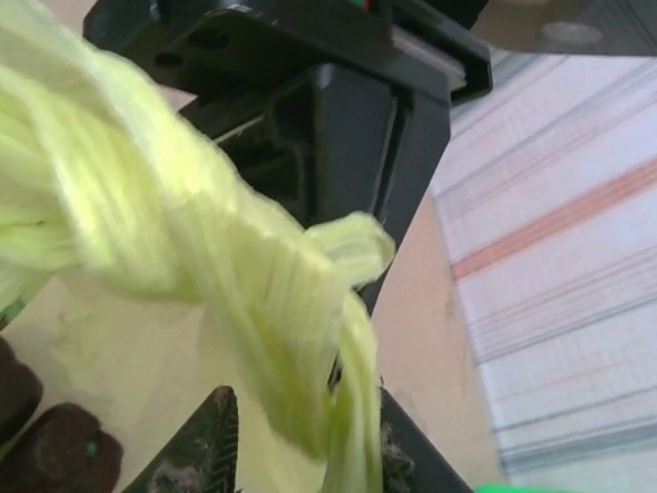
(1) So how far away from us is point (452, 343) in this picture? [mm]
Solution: About 642 millimeters
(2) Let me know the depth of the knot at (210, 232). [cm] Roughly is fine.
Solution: About 7 centimeters
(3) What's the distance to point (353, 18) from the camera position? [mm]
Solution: About 106 millimeters
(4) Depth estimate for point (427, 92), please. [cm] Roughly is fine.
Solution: About 12 centimeters
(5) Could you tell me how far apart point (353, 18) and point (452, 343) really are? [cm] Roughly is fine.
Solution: About 58 centimeters
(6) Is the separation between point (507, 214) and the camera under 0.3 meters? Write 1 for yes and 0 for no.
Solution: 0
